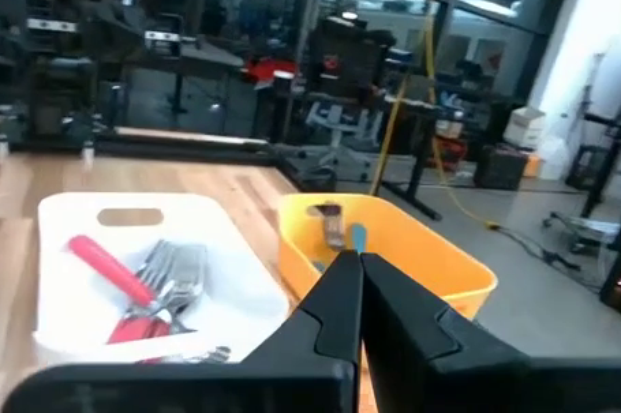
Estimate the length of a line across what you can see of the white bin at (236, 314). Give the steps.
Actual span ≈ 15.7 cm
Opposite edges: (40, 278), (272, 278)
Span in the image = 272 - 40 = 232 px
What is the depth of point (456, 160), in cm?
481.0
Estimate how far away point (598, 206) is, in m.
4.064
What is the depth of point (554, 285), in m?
2.727
